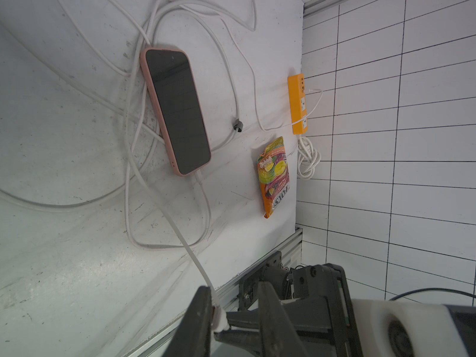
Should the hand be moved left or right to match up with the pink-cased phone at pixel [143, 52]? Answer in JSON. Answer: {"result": "left"}
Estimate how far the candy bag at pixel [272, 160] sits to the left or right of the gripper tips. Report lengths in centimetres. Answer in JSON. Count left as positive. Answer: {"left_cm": -10.9}
